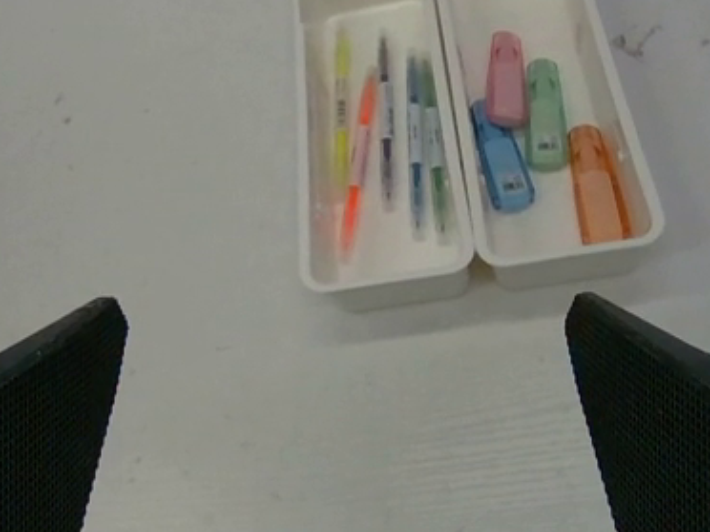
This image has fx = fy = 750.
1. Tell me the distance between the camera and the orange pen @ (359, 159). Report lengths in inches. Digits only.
20.0
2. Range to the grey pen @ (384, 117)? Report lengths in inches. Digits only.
20.4
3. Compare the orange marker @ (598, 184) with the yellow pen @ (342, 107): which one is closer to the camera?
orange marker
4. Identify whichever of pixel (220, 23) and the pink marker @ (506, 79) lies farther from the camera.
pixel (220, 23)
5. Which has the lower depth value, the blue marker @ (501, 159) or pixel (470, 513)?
pixel (470, 513)
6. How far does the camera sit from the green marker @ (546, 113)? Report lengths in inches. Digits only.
19.0
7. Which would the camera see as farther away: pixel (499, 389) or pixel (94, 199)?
pixel (94, 199)
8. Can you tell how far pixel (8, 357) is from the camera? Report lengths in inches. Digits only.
4.4
